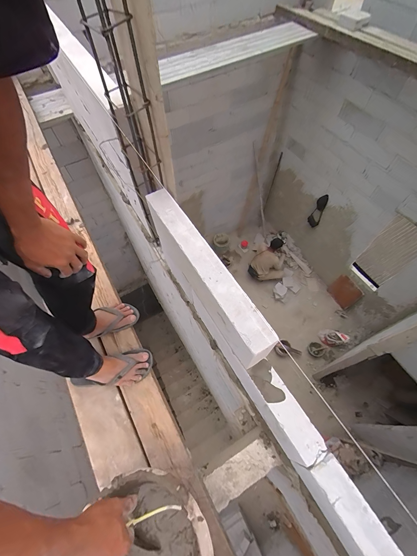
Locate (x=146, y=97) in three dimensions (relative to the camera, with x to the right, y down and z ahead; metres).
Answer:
(-0.153, -0.444, 0.616)

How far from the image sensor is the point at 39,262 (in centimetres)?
51.1

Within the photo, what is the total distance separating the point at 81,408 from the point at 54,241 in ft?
2.050

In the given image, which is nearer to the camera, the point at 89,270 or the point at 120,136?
the point at 89,270

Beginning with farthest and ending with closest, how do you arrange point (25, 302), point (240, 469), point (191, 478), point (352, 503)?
point (240, 469), point (191, 478), point (352, 503), point (25, 302)

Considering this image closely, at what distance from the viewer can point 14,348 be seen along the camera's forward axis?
528 mm

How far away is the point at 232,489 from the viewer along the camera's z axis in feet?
2.613

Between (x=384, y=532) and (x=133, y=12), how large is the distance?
124.1 cm

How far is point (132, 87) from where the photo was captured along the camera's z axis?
68.6cm

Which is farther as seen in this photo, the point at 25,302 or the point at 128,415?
the point at 128,415

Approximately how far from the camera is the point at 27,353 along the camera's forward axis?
55.1 cm

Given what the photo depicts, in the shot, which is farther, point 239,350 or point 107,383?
point 107,383

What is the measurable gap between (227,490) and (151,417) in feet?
1.076

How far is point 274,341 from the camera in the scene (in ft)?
1.872

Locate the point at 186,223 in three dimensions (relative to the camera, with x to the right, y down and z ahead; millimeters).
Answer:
(-67, -165, 764)

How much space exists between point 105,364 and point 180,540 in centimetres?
50.7

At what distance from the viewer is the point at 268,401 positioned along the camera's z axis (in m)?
0.704

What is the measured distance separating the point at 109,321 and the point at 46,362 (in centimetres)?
32.3

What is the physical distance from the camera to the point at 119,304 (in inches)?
39.59

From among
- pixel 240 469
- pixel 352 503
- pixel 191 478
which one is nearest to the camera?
pixel 352 503

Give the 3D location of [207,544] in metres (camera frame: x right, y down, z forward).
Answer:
(-0.002, 0.573, 0.538)

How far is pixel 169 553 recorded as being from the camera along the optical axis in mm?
607

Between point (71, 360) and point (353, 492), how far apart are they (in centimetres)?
79.1
